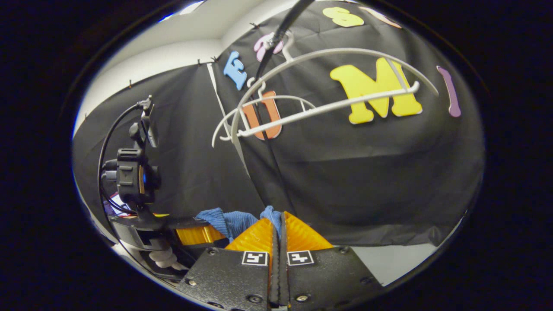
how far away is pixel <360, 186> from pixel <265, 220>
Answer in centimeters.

59.5 cm

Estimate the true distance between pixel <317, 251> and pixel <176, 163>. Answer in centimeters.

127.1 cm

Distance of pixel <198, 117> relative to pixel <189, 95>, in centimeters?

28.5 cm

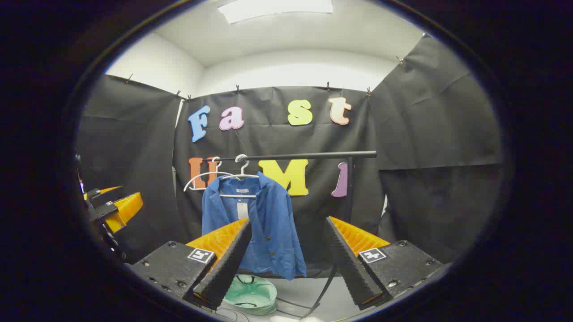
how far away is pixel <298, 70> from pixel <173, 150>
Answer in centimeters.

158.9 cm

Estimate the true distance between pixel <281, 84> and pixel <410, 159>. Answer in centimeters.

131.7 cm

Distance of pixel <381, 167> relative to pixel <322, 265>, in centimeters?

105.6 cm

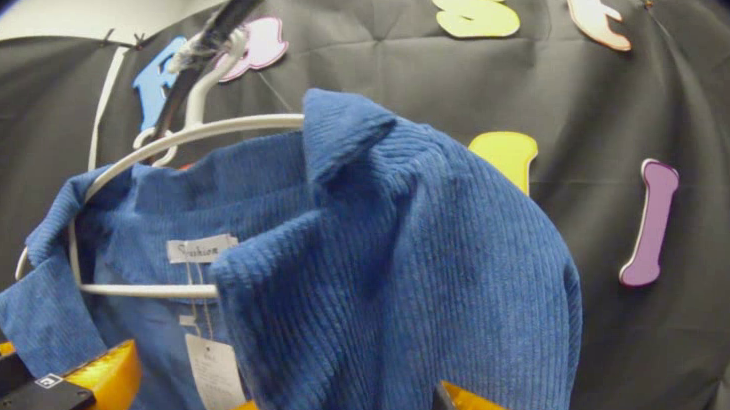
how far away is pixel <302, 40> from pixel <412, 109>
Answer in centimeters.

35.5 cm

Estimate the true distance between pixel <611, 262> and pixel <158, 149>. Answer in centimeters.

63.6 cm

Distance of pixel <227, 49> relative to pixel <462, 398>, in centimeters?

23.1 cm

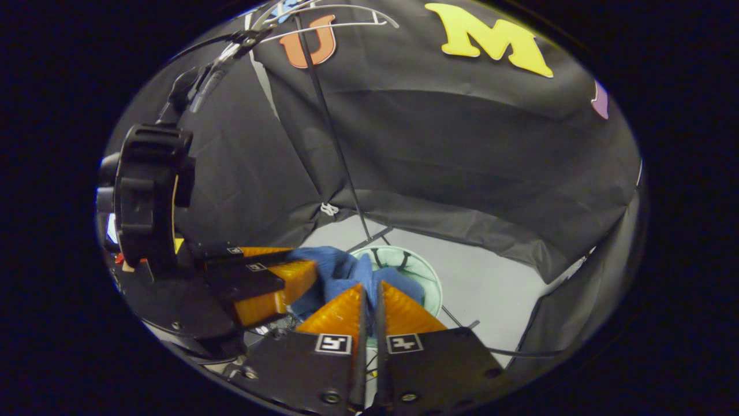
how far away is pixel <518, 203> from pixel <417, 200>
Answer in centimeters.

45.8 cm

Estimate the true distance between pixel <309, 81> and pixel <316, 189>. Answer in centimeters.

66.6 cm

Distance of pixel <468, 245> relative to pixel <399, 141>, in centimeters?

59.0 cm

